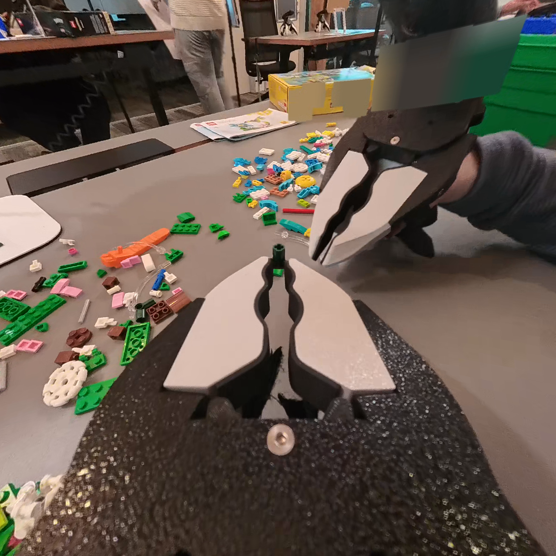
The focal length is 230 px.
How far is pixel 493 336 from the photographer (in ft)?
0.59

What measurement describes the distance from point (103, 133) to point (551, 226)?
199.1cm

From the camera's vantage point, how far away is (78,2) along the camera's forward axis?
1.68 m

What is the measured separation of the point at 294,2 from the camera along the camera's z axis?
107.83 inches

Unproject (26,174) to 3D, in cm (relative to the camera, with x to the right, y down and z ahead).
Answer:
(-42.2, -17.4, 39.1)

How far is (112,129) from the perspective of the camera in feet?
9.41

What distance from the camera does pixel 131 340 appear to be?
0.591ft

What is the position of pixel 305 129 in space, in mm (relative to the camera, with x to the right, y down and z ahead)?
(61, -328, 514)

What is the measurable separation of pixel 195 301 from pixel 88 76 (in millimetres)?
1762

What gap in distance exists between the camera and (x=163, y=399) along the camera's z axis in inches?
2.38

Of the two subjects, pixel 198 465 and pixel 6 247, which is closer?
pixel 198 465

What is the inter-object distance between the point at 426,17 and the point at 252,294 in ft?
0.53

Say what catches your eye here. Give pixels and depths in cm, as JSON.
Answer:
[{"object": "green wedge plate", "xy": [135, 333], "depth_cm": 18.4}, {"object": "grey table", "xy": [421, 331], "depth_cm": 18.4}]

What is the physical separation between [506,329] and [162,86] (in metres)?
4.57

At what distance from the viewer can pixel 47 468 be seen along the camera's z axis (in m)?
0.13

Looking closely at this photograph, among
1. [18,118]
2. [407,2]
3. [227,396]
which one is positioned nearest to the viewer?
[227,396]

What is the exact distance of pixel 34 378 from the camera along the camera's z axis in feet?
0.54

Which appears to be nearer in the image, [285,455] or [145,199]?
[285,455]
